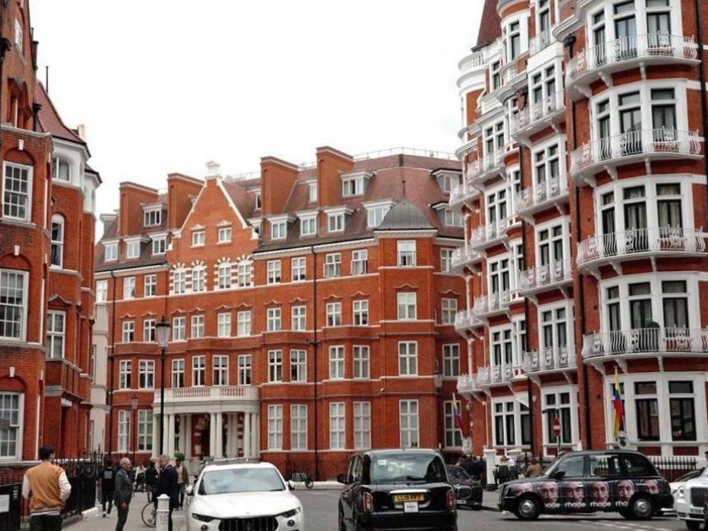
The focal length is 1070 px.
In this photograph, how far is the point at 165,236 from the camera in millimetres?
77950

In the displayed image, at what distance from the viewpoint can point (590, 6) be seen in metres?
38.0

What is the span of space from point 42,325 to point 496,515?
14813 millimetres

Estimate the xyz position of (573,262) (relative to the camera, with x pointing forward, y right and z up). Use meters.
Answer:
(40.52, 8.26, 0.10)

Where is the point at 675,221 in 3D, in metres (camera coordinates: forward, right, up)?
(36.18, 10.78, 1.49)

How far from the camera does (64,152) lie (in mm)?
38705

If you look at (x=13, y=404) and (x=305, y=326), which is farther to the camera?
(x=305, y=326)

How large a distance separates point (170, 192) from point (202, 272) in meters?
7.92

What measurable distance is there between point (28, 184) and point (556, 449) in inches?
868

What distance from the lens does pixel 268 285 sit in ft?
232

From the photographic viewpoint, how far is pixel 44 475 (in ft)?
45.8

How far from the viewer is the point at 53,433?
122 ft

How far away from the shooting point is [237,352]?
70.9 metres

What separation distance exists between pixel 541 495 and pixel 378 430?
125ft

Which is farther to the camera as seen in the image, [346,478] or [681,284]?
[681,284]

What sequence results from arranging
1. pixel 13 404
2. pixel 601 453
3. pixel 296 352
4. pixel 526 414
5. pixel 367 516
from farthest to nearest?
pixel 296 352
pixel 526 414
pixel 13 404
pixel 601 453
pixel 367 516

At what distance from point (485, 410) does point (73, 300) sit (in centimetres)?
2155

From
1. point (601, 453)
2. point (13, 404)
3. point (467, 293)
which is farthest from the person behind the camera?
point (467, 293)

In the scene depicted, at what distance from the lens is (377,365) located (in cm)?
6558

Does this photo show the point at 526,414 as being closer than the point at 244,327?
Yes

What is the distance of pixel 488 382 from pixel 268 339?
2322 cm

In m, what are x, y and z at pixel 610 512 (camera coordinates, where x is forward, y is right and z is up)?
(29.47, 7.00, -6.75)

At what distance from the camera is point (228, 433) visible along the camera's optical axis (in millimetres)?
69884
